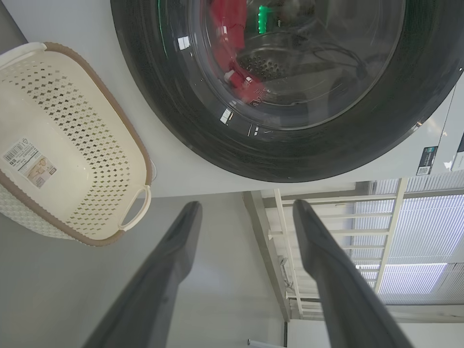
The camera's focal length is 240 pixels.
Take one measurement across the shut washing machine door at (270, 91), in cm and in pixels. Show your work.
True size ≈ 46.2 cm
Edge pixels: (141, 91), (449, 91)
Size in pixels = 449 − 141 = 308 px
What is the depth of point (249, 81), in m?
0.458
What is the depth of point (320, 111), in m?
0.414
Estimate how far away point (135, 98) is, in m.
0.440
